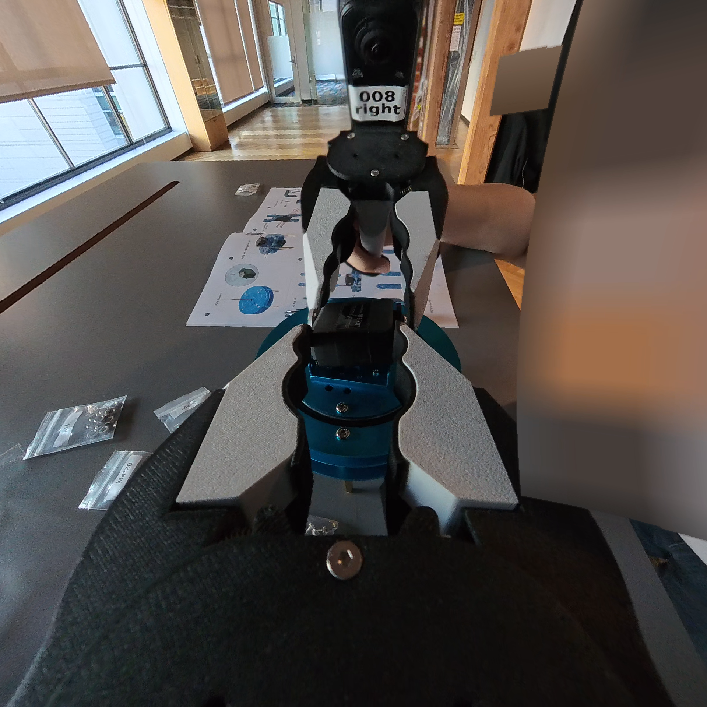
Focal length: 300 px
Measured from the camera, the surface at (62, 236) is 47.0 cm away.
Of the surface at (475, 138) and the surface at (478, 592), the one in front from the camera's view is the surface at (478, 592).
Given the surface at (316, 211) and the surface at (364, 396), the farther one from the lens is the surface at (316, 211).
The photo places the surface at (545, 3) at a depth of 372.3 cm.
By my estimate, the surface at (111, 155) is 406.4 cm from the camera.
